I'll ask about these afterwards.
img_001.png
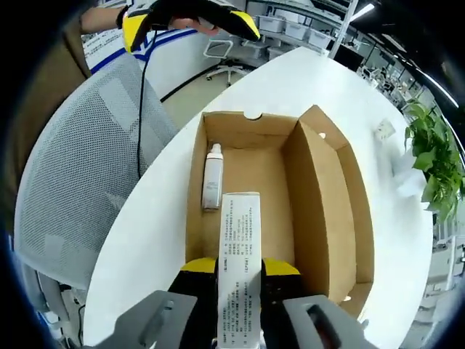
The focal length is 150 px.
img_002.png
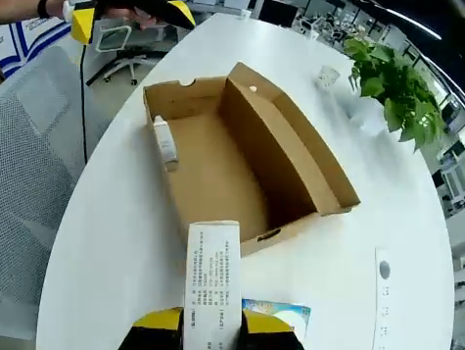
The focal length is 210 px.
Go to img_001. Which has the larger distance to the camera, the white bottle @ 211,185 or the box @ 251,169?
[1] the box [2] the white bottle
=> 1
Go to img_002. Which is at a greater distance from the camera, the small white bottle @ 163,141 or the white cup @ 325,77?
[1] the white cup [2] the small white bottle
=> 1
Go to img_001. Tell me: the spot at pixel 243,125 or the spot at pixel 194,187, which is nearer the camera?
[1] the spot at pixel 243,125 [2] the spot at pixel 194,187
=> 2
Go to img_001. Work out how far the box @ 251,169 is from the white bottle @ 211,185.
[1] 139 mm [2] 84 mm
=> 2
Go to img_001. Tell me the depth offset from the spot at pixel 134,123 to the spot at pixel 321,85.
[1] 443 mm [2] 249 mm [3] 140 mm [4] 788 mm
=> 2
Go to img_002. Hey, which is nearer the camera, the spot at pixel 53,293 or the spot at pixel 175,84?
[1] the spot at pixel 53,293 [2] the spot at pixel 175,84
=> 1
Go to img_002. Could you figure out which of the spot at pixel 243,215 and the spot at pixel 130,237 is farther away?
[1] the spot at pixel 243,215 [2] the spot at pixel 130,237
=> 1
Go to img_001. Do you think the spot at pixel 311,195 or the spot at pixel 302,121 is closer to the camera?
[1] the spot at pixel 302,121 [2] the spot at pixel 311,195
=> 2
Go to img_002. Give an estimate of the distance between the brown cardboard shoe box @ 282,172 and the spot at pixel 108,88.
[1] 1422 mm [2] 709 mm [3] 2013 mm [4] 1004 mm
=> 3
